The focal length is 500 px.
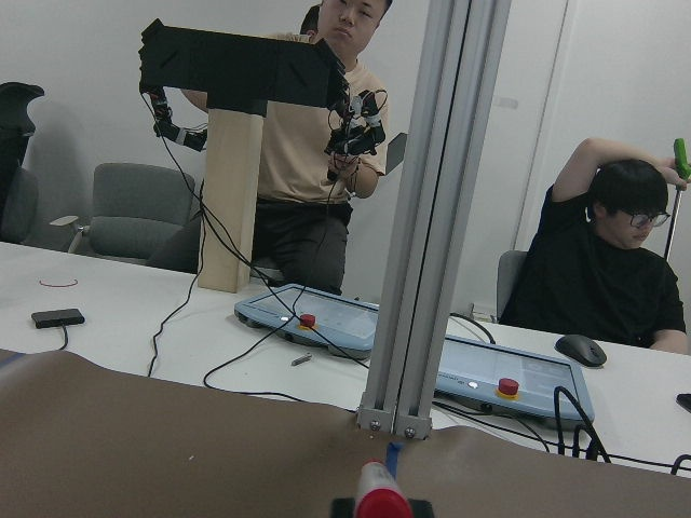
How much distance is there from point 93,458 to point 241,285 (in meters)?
0.777

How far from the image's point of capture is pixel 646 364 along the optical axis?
3.425 ft

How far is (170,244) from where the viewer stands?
133.7 cm

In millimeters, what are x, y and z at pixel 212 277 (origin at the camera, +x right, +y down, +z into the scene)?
(-302, 38, 1134)

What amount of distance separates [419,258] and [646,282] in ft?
4.383

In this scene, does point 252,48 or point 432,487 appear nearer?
point 432,487

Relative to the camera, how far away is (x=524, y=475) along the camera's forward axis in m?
0.446

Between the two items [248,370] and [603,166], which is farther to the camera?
[603,166]

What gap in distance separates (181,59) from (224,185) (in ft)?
0.886

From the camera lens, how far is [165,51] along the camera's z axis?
3.443ft

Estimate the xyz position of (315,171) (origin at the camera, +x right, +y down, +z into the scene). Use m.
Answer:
(-0.091, -0.276, 1.530)

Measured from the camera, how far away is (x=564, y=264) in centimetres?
153.9

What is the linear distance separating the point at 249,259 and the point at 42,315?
1.488 ft

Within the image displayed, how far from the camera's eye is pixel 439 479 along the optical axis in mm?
424

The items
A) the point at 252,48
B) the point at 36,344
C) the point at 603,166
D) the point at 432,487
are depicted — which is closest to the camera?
the point at 432,487

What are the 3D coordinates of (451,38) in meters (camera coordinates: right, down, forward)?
(0.084, -0.176, 0.395)

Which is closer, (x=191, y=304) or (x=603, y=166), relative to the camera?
(x=191, y=304)

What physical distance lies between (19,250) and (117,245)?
1066 mm

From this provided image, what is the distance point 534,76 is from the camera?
7.265 feet

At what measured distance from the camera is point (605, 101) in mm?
2219

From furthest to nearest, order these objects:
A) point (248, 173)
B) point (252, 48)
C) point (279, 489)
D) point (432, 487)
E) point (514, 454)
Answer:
point (248, 173)
point (252, 48)
point (514, 454)
point (432, 487)
point (279, 489)

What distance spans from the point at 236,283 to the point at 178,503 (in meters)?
0.800

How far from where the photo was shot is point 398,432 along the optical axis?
46.6cm
